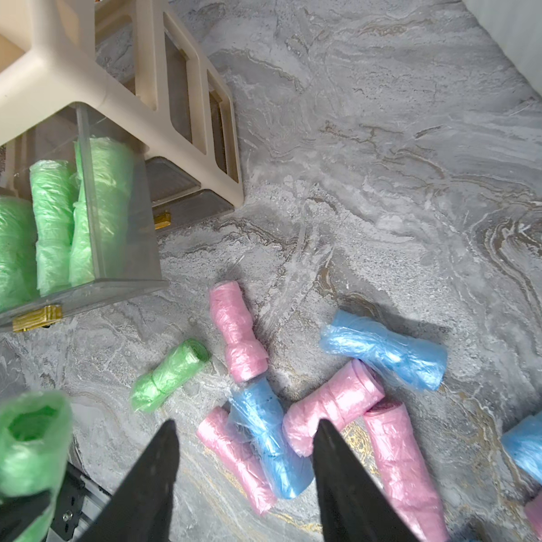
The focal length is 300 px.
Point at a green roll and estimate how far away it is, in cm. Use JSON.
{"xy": [187, 358], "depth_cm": 35.4}
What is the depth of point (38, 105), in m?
0.186
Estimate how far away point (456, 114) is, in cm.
29.8
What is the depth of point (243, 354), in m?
0.322
